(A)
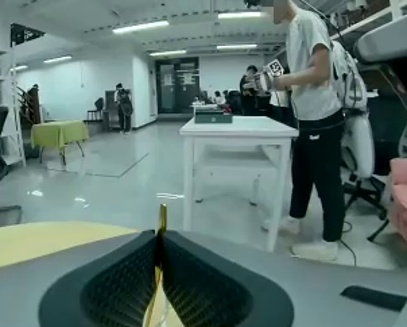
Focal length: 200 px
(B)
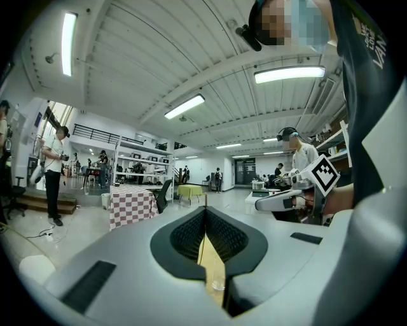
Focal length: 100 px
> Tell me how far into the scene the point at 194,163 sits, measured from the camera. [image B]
Roughly 610cm.
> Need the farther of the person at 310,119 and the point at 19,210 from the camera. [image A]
The point at 19,210 sits farther back.
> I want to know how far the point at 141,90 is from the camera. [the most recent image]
175cm, roughly.
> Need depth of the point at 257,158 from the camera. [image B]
524cm from the camera.
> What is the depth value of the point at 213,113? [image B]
It's about 285cm away.
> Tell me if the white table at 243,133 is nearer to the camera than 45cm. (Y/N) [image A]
N
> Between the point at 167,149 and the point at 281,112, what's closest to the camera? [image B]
Going with the point at 281,112.
